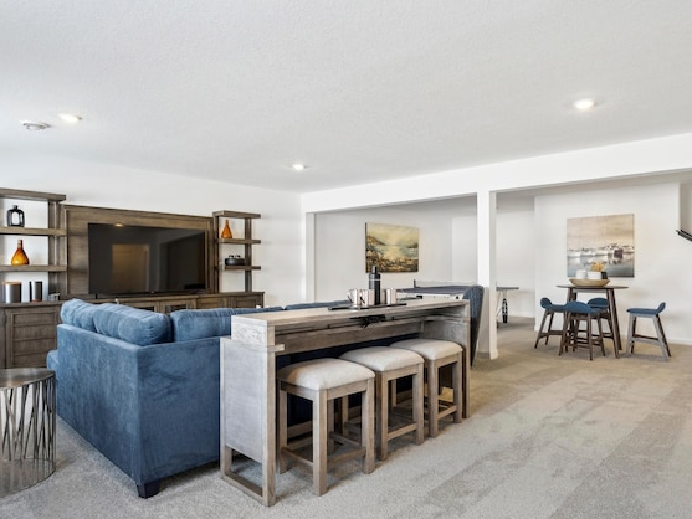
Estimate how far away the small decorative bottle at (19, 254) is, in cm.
477.3
